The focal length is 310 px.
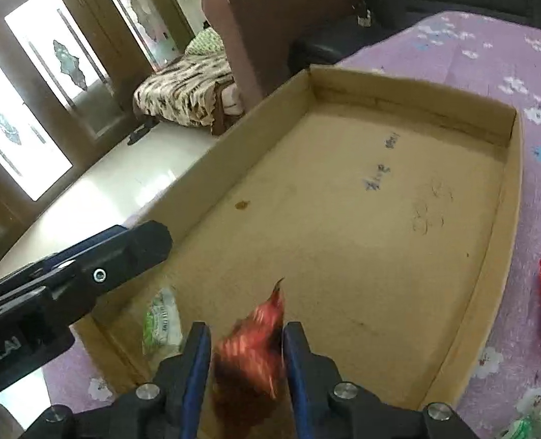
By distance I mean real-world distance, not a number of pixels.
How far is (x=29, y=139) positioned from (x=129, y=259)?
2.960 metres

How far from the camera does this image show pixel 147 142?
94.51 inches

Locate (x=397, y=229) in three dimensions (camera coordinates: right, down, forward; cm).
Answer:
(7.7, 0.5, 18.0)

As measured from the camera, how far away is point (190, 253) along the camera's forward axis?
0.218m

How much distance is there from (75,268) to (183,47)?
3.412 meters

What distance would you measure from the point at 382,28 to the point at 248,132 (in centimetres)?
140.0

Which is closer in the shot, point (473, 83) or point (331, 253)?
point (331, 253)

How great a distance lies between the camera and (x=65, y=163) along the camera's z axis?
2.429m

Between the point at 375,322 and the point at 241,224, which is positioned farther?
the point at 241,224

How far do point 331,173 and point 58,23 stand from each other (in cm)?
305.5

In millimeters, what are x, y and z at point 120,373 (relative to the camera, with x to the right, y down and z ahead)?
(-81, 82, 140)

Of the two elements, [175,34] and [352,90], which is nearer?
[352,90]

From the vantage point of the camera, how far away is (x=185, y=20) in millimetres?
2714

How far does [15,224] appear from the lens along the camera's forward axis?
217.7 cm

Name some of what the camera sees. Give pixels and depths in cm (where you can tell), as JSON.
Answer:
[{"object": "red snack packet", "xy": [251, 353]}, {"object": "green-and-white snack packet", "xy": [162, 320], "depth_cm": 16.7}, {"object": "shallow cardboard tray", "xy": [513, 190], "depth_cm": 15.1}]

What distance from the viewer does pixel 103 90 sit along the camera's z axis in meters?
2.466

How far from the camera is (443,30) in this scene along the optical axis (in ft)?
1.307

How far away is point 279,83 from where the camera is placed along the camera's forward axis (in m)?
1.322
